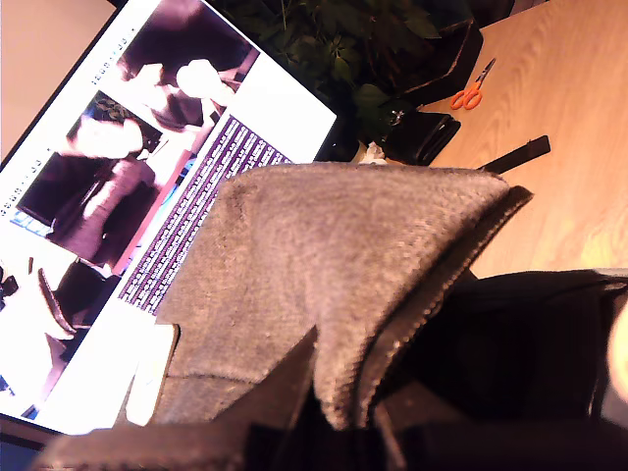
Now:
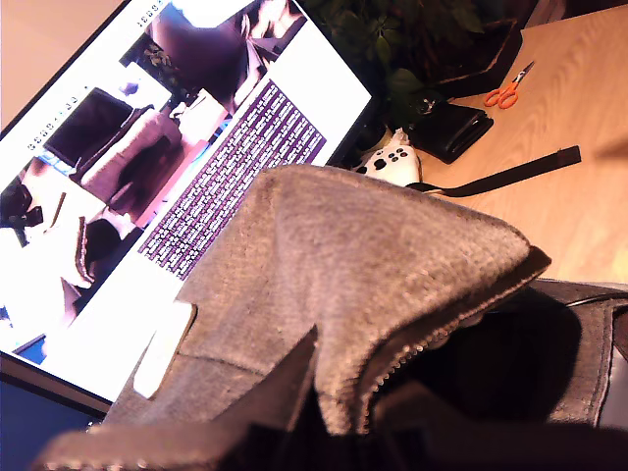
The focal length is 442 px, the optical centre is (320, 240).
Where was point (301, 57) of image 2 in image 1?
[259, 89]
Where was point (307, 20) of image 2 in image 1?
[260, 52]
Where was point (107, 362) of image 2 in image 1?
[100, 410]
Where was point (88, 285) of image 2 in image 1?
[72, 336]
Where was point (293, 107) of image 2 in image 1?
[258, 138]
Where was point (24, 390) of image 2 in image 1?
[21, 445]
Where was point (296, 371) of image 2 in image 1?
on the gripper
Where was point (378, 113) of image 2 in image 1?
[346, 130]
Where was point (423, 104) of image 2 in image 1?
[392, 115]
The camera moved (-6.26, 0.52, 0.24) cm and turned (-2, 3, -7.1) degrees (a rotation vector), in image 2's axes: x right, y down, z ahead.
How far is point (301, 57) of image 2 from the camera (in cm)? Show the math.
In image 1: (259, 89)
Lens distortion: small
With the camera's turn undone = (259, 89) rotated by (2, -3, 7.1) degrees = (255, 62)
Shift in x = 255 − 301 = -46 px
Pixels from centre = 255 − 320 = -65 px
Depth = (focal length × move right − pixels from centre × move ahead) / shift = (442 × (-6.26) − (-65) × 0.24) / (-46) = (-2766.92 − (-15.6)) / (-46) = -2751.32 / (-46) = 59.8 cm
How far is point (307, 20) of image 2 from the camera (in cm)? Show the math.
In image 1: (260, 52)
Lens distortion: small
With the camera's turn undone = (260, 52) rotated by (2, -3, 7.1) degrees = (260, 24)
Shift in x = 260 − 307 = -47 px
Pixels from centre = 260 − 320 = -60 px
Depth = (focal length × move right − pixels from centre × move ahead) / shift = (442 × (-6.26) − (-60) × 0.24) / (-47) = (-2766.92 − (-14.4)) / (-47) = -2752.52 / (-47) = 58.6 cm
